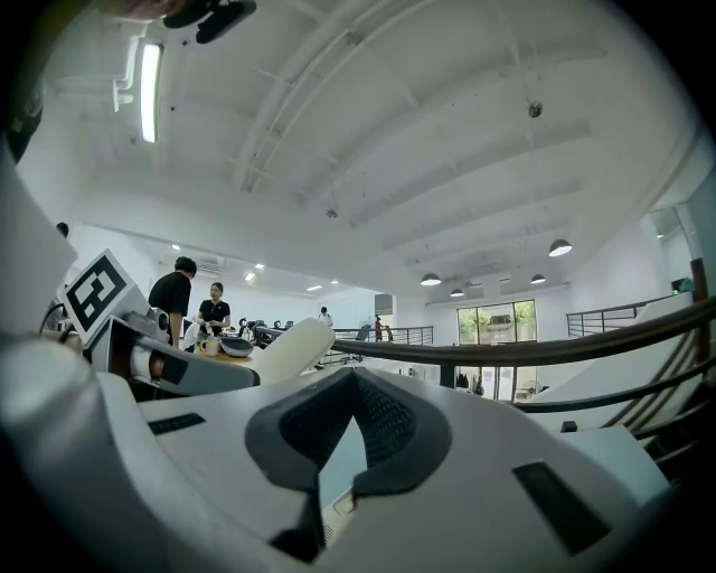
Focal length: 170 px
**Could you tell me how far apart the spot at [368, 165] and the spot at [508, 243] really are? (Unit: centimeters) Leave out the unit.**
417.2

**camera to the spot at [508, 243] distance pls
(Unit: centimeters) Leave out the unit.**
360.3

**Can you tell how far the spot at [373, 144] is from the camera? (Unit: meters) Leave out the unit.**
2.089

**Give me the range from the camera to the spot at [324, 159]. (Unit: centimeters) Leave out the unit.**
236.3

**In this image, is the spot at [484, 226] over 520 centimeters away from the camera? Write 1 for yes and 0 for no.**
0

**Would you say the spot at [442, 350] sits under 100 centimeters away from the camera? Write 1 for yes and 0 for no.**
1

